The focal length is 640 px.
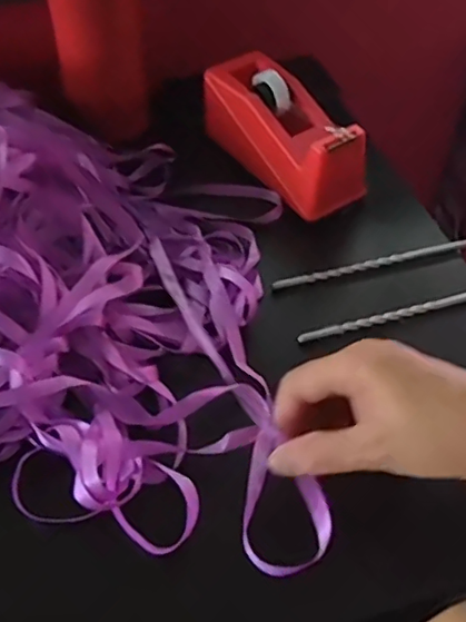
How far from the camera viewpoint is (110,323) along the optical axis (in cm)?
41.0

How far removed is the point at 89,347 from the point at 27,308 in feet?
0.17

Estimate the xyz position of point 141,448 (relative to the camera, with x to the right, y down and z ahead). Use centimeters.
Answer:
(-5.2, 7.9, 36.4)

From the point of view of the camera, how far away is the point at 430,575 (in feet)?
1.07

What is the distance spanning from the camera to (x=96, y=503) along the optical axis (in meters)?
0.33

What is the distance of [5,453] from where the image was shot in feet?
1.21

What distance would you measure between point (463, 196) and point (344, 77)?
0.23 m

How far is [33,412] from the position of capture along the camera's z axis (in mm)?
358

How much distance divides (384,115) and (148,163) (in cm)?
48.1

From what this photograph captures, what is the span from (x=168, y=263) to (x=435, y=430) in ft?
0.74

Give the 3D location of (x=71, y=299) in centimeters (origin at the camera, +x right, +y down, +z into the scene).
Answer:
(-10.3, -0.7, 40.5)

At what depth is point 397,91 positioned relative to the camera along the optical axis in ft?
2.80

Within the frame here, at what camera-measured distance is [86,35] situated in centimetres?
49.6

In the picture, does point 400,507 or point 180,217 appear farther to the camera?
point 180,217

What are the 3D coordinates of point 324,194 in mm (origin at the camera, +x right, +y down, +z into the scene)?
(69, -89, 483)

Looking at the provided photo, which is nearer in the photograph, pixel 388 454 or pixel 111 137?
pixel 388 454

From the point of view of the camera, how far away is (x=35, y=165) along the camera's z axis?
0.45 meters

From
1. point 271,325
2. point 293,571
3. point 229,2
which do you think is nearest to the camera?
point 293,571

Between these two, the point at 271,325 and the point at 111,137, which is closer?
the point at 271,325

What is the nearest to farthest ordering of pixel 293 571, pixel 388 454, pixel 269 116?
1. pixel 388 454
2. pixel 293 571
3. pixel 269 116

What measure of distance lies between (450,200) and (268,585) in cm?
67.6

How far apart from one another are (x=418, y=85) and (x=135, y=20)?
0.46 metres

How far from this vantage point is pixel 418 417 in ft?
0.97
